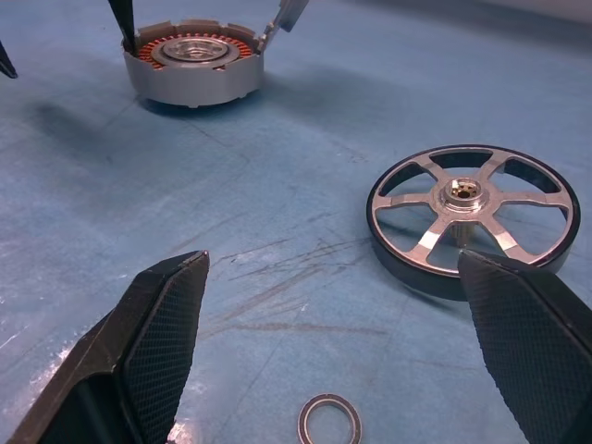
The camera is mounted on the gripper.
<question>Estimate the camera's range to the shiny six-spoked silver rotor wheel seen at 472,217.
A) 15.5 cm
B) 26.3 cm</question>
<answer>A</answer>
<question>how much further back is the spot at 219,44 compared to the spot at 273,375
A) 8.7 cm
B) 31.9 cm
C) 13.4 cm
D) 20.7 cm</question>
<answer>C</answer>
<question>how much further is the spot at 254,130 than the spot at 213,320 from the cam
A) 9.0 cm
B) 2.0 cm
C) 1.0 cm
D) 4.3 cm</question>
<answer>A</answer>
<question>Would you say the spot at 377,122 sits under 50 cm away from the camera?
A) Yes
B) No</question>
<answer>A</answer>
